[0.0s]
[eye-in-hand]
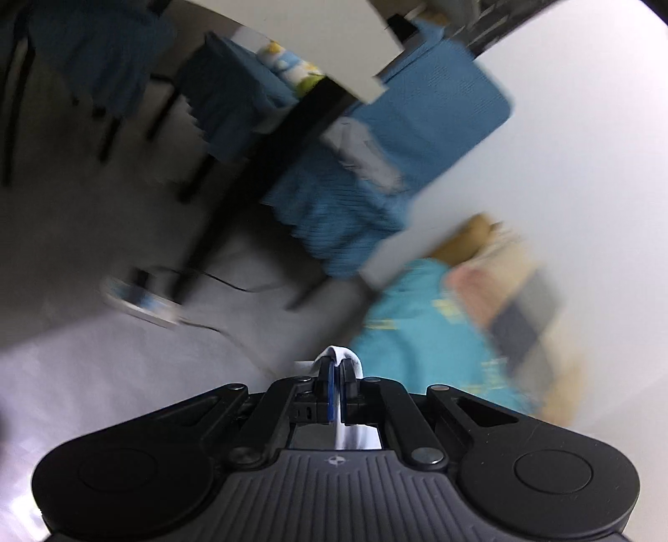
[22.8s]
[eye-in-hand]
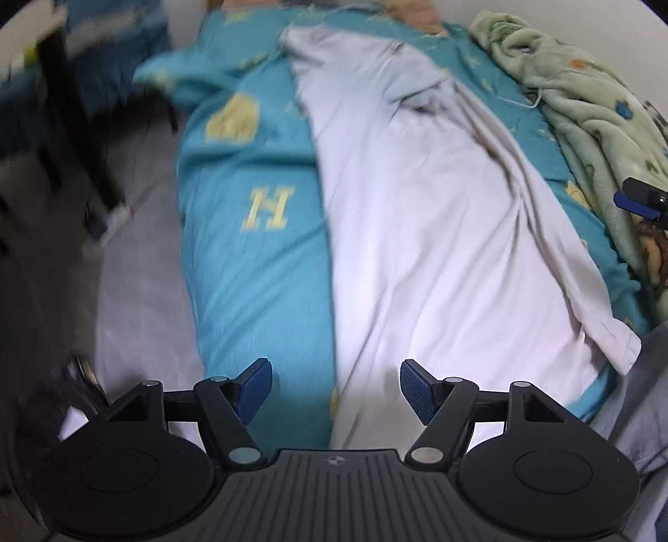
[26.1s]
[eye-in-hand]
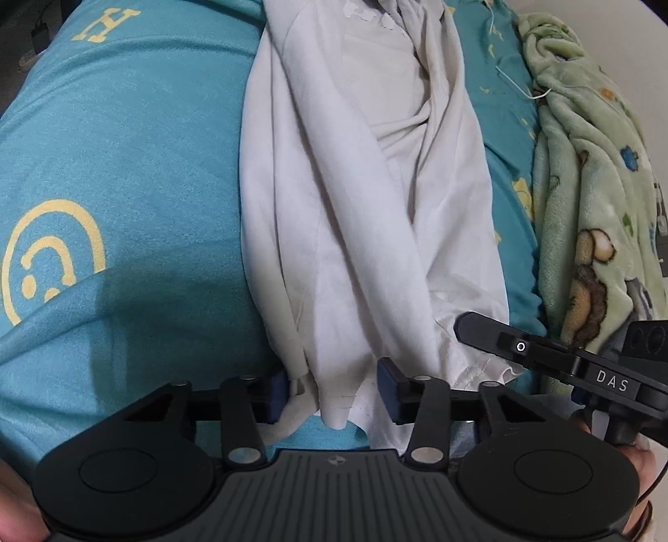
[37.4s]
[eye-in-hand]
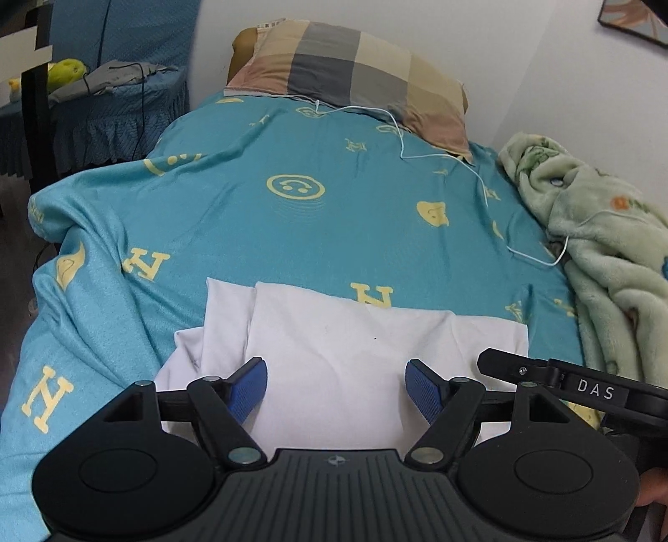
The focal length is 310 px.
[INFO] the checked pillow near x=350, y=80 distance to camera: 71.2 cm.
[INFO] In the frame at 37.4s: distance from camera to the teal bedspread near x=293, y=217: 33.2 cm.
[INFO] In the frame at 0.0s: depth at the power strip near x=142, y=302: 55.4 cm.
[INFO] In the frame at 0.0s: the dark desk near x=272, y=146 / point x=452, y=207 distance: 78.1 cm.
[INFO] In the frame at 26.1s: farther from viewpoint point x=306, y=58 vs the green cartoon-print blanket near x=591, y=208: The green cartoon-print blanket near x=591, y=208.
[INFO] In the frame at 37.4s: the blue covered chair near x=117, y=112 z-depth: 56.0 cm.
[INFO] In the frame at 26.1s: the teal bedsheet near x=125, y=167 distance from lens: 13.3 cm.
